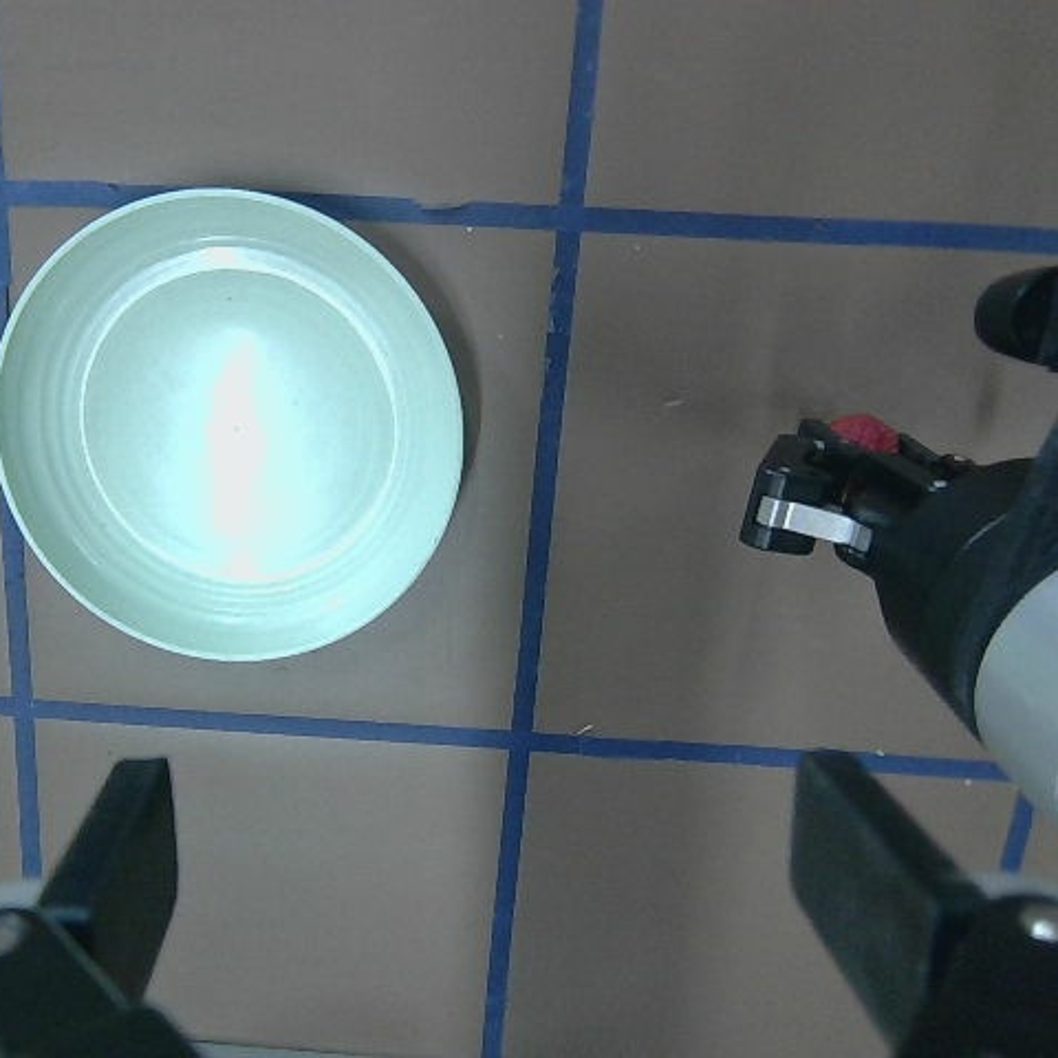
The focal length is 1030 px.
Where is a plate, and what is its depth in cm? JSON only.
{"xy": [225, 413], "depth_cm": 44.7}
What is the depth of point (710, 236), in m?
0.421
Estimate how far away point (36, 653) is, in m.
0.490
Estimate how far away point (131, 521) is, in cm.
46.2
